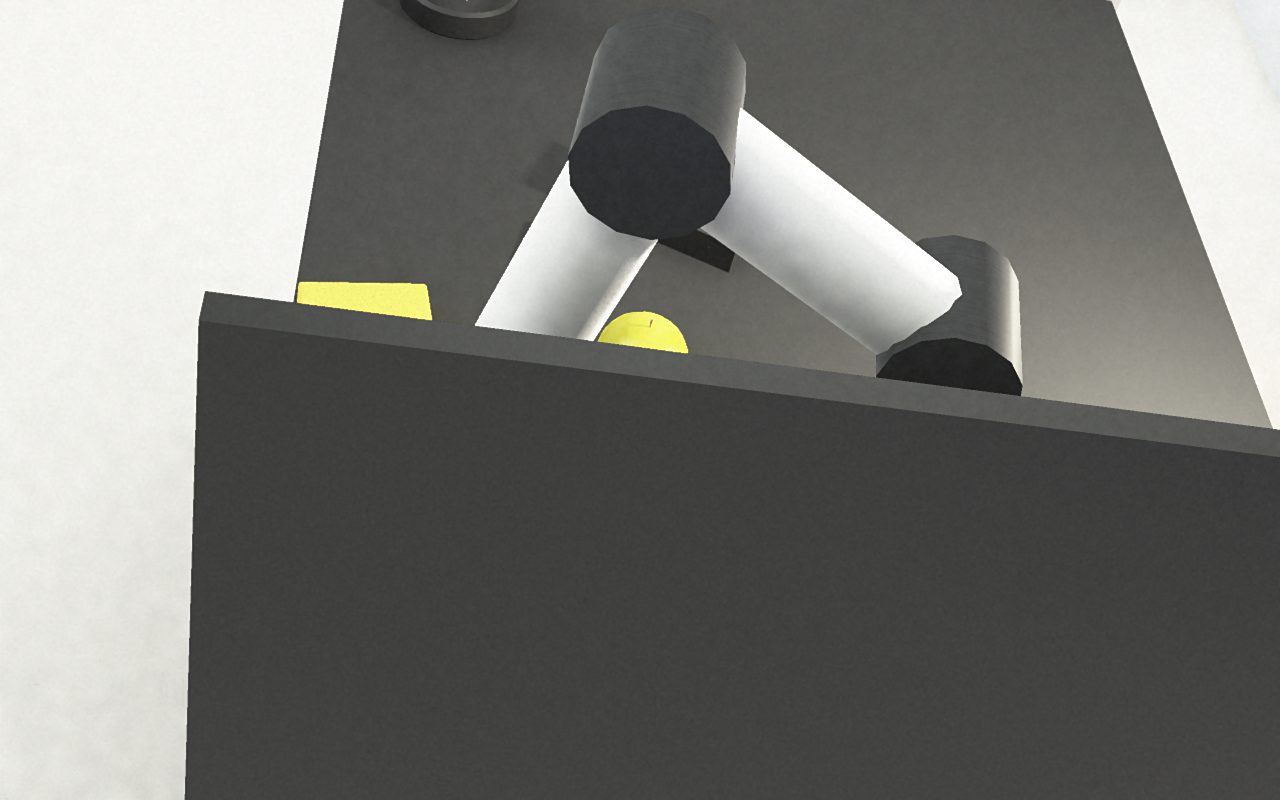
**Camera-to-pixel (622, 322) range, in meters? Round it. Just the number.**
1.5

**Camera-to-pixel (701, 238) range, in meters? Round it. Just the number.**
1.7

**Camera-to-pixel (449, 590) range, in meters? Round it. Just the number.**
0.9

